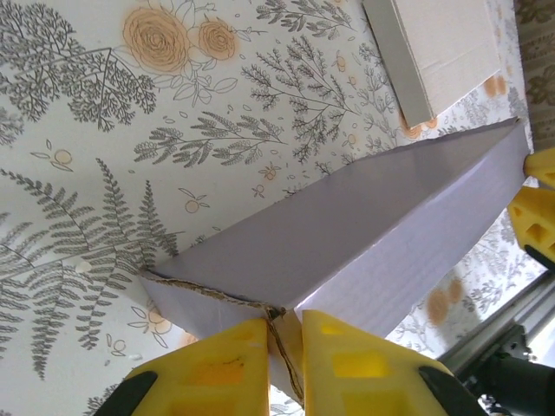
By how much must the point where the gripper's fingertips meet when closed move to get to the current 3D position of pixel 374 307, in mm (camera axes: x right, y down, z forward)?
(29, -2, 16)

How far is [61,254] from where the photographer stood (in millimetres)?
170

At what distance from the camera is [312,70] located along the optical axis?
279 mm

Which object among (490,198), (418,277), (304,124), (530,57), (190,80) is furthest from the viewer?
(530,57)

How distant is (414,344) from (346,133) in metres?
0.22

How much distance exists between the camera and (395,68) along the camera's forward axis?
1.074 ft

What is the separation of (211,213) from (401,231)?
0.13m

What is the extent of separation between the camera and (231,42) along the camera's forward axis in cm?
23.6

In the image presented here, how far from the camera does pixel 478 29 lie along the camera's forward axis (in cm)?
39.4

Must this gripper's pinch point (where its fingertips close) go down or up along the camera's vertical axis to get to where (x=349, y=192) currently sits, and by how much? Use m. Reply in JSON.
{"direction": "up", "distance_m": 0.043}

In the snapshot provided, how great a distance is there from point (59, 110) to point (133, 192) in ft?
0.18

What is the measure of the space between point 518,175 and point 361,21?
21.8cm

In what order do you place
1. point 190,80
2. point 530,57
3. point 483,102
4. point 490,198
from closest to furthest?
point 490,198 → point 190,80 → point 483,102 → point 530,57

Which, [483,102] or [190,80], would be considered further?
[483,102]

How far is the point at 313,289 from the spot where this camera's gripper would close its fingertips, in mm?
14

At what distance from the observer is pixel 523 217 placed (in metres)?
0.20

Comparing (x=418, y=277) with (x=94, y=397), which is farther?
(x=94, y=397)

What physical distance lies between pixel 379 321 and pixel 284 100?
7.61 inches

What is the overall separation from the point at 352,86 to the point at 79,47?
0.22 meters

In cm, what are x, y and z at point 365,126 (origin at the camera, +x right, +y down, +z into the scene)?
(7.9, -7.6, 31.4)

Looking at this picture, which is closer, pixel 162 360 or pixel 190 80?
pixel 162 360

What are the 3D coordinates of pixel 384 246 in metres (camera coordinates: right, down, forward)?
(0.035, 0.013, 0.112)

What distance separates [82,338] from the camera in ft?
0.57

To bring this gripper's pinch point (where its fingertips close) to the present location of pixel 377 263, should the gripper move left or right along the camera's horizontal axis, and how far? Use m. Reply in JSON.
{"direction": "right", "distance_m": 0.030}

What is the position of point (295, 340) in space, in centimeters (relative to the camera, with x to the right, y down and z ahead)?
(0.4, 3.6, 9.1)

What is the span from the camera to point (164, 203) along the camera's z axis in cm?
20.2

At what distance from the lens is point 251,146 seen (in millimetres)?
240
